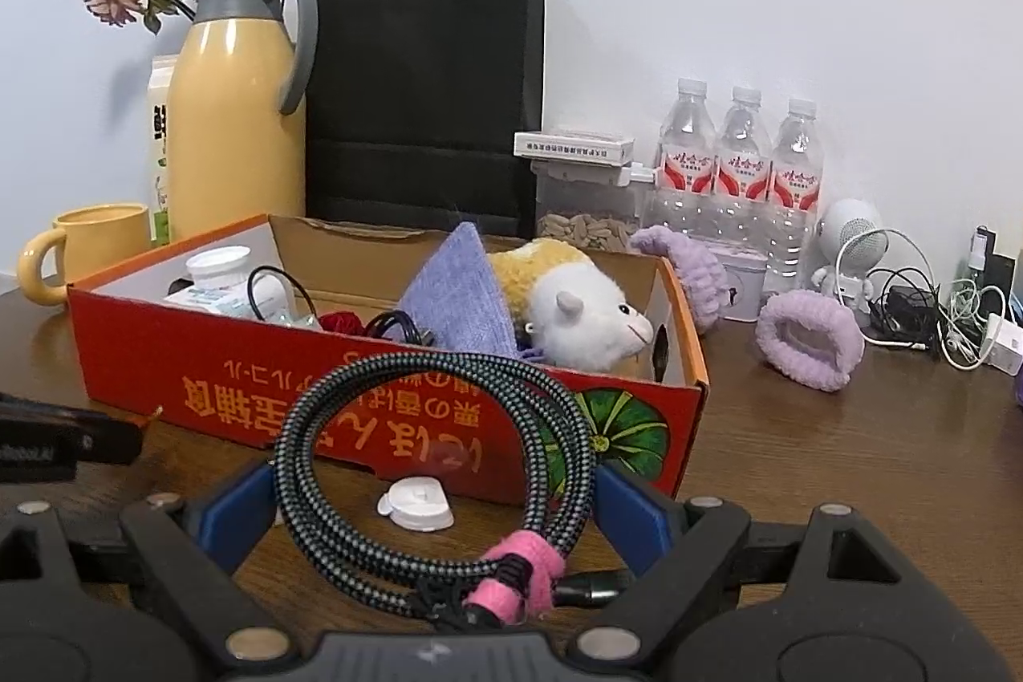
1. Which is safer from a crop that removes the top part of the photo, the plush toy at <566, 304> or the white cap at <415, 504>?
the white cap
2. With 12 o'clock as straight ahead, which is closer to the direction of the red cardboard box at <223, 377> for a viewer in front of the camera looking back at it: 3 o'clock or 9 o'clock?
3 o'clock
3. Scanning the photo bottom row first and moving up, which gets encountered earlier, the white cap at <415, 504> or the plush toy?
the white cap
